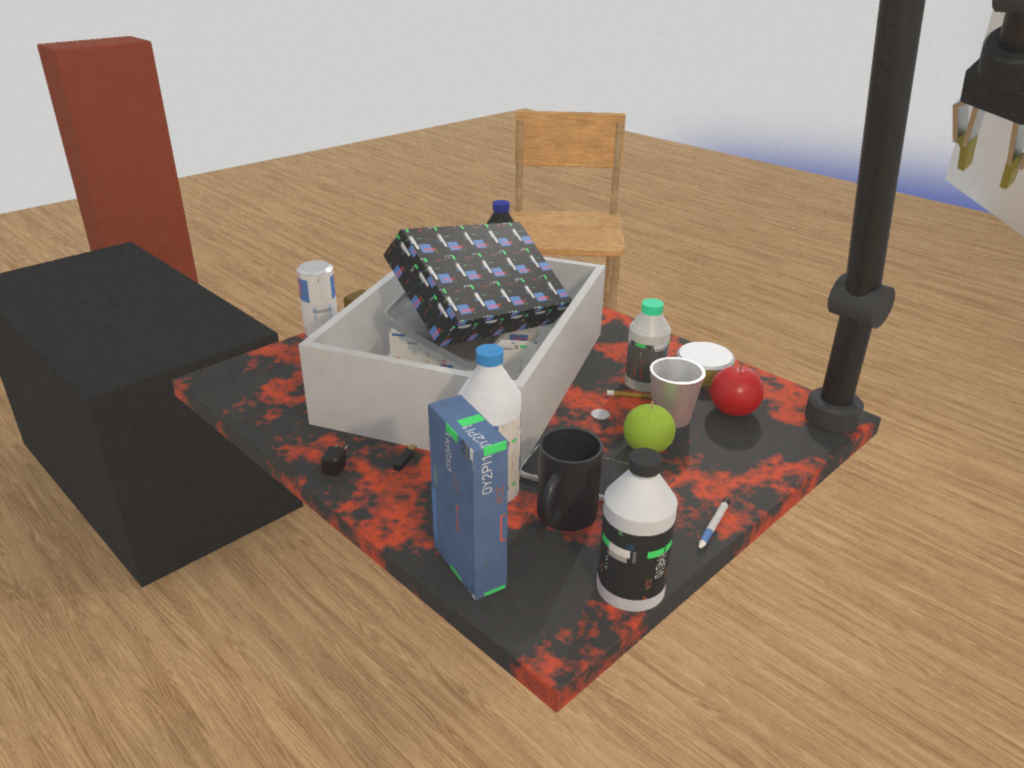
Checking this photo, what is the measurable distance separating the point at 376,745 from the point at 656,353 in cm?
109.7

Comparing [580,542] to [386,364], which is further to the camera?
[386,364]

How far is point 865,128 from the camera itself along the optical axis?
2.931 feet

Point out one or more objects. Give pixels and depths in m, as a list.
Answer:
- pen (714, 523): 0.918 m
- plug (404, 458): 1.014 m

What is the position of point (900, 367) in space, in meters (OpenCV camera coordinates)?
(1.504, -0.064, 3.168)

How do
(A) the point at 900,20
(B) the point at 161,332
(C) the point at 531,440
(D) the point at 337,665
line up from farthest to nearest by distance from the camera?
(B) the point at 161,332 > (D) the point at 337,665 > (C) the point at 531,440 > (A) the point at 900,20

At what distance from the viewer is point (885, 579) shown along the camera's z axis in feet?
7.097

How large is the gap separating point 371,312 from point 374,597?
1118mm

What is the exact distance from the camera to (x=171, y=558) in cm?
213.0

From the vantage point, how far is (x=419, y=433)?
1.040 metres

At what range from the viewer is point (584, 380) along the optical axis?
1.207m

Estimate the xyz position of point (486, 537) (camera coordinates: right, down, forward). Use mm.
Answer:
(-25, 148, 790)

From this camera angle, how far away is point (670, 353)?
128.4 cm

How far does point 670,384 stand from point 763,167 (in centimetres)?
500.5

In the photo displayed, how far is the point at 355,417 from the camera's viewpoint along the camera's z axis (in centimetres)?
106.4

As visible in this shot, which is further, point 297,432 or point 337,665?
point 337,665

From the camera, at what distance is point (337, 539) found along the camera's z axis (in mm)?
2273

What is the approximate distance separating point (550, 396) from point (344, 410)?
27.1cm
